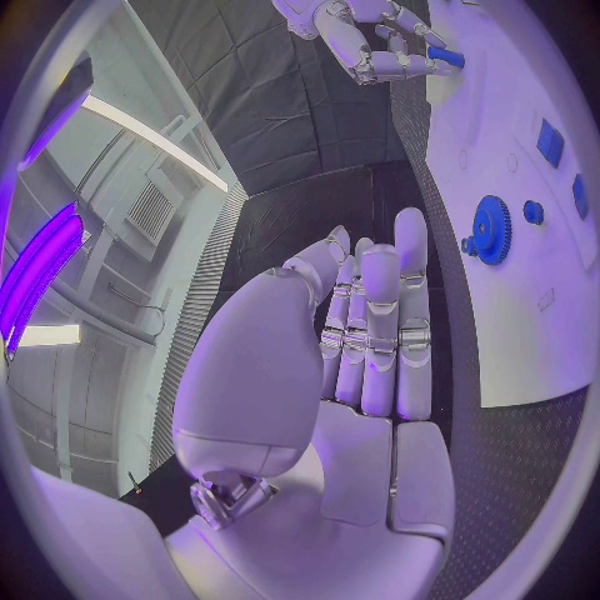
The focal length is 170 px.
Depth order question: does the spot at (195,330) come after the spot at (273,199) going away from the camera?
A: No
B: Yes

A

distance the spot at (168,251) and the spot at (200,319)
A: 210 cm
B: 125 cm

B

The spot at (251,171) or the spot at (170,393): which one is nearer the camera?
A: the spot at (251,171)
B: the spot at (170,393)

B

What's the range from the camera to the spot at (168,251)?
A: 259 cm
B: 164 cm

B

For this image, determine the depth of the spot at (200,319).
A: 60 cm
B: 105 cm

B

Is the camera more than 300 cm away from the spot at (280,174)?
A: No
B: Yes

A

